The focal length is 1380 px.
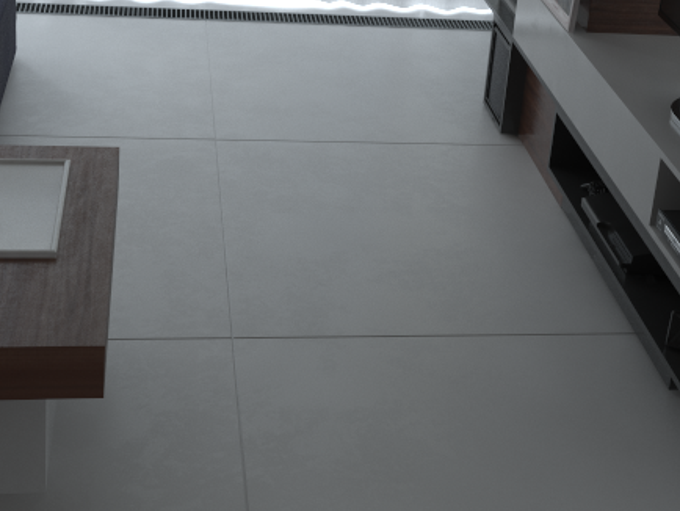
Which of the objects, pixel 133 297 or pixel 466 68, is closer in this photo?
pixel 133 297

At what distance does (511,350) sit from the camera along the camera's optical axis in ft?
10.1

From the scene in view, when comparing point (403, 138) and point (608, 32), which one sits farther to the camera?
point (403, 138)

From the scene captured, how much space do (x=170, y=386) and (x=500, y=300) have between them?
827 mm

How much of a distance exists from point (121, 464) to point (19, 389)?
0.34 metres

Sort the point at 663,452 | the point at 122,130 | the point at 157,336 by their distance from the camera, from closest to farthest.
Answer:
the point at 663,452 → the point at 157,336 → the point at 122,130

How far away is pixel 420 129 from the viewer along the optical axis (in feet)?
13.6

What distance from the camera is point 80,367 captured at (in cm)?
235

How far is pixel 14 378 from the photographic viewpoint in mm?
2348

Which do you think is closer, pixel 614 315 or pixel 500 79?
pixel 614 315

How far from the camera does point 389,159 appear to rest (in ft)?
12.9

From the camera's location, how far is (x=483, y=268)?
3.38 meters

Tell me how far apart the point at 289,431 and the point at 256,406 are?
0.10 meters

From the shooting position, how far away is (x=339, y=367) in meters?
2.96

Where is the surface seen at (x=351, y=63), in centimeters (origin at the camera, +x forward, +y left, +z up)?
(459, -4, 64)

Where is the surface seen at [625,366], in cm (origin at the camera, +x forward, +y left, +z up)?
(304, -62, -24)

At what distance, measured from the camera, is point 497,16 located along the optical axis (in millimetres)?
4168

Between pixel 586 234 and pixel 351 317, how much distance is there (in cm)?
62

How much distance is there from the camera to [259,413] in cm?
280

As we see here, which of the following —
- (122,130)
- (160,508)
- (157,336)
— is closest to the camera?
(160,508)

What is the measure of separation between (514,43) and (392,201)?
662 millimetres

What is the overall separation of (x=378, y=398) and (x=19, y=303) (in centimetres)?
78

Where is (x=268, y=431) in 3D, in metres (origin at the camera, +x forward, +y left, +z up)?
(2.75, 0.13, -0.33)
